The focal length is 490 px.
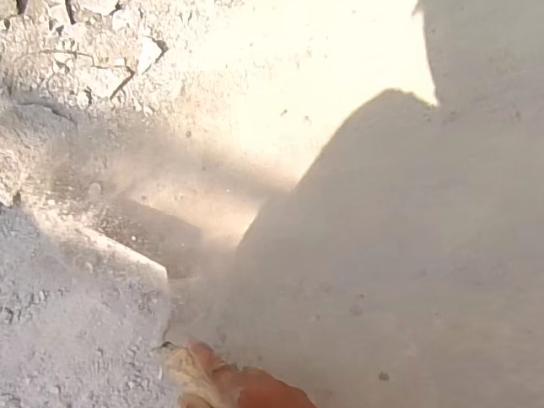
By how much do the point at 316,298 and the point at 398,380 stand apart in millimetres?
107

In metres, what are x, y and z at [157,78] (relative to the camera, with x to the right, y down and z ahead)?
(-0.124, -0.134, 0.509)

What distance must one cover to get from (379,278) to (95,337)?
291mm

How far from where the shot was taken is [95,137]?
1.616 ft

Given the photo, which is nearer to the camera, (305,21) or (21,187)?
(21,187)

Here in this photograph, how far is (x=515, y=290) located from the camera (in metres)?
0.507

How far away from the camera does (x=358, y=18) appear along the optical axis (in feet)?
1.704

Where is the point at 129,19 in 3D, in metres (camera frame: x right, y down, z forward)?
(-0.154, -0.198, 0.506)

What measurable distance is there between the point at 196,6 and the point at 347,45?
163 mm

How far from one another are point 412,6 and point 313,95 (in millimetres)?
130

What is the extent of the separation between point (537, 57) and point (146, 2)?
0.397 metres

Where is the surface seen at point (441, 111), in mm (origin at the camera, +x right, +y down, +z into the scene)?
(162, -91, 514)

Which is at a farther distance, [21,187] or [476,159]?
[476,159]

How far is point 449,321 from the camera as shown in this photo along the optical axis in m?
0.502

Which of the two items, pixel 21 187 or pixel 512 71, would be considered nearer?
pixel 21 187

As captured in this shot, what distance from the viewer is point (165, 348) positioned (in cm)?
41.6

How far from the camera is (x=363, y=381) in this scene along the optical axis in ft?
1.630

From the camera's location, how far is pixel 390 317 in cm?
50.0

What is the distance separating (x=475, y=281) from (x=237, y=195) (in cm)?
24.1

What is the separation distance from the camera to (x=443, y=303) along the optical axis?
503mm

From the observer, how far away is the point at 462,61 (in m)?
0.518
